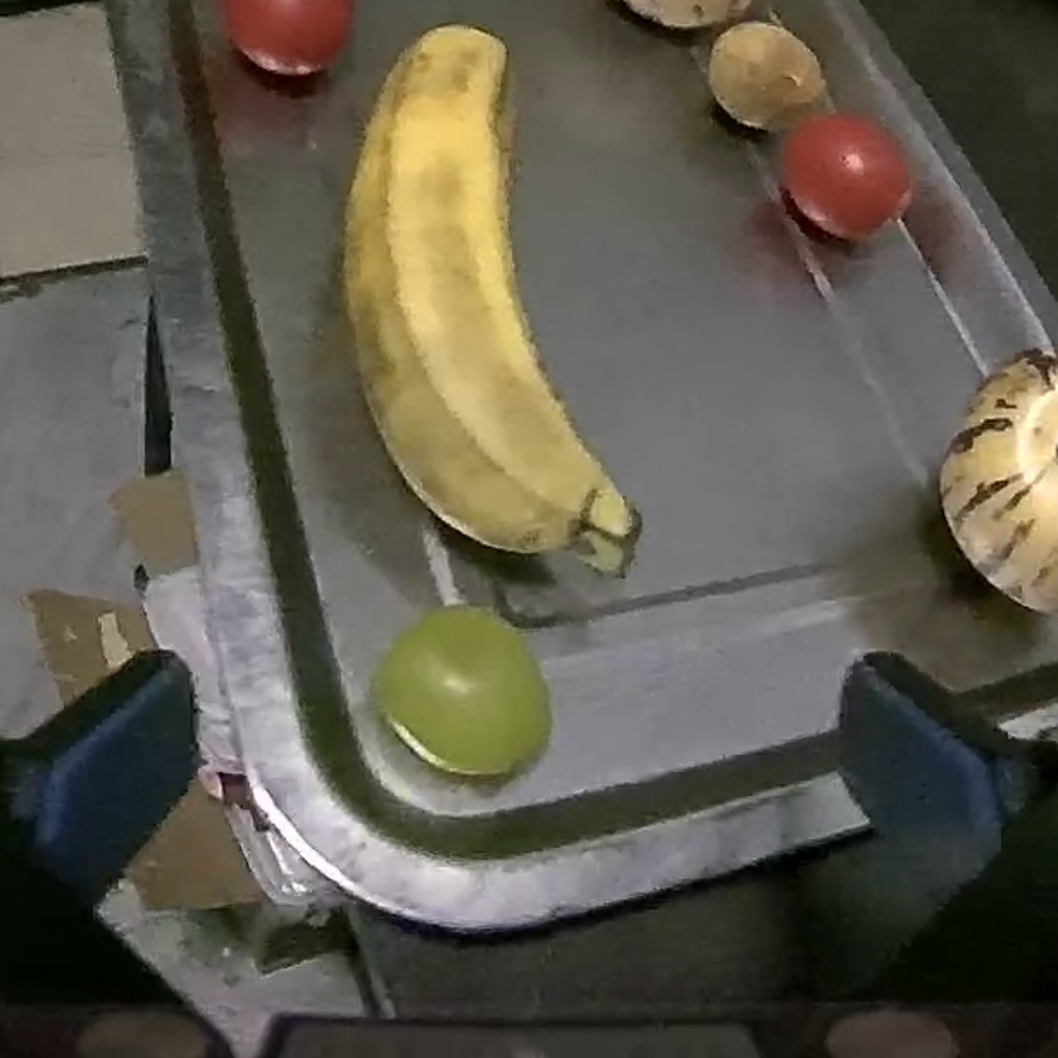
To back away from the steel tray at (162, 274), should the gripper move toward the right or left side of the image?
Answer:
Right.
Reading the image from its top edge downward, does the green grape at (464, 691) come before the long yellow banana at (447, 292)?
Answer:
No.
To drag a selection box from the center of the green grape at (464, 691) to the center of the long yellow banana at (447, 292) in top-origin pixel coordinates, would the y displacement be negative or positive?
Answer:
Negative.
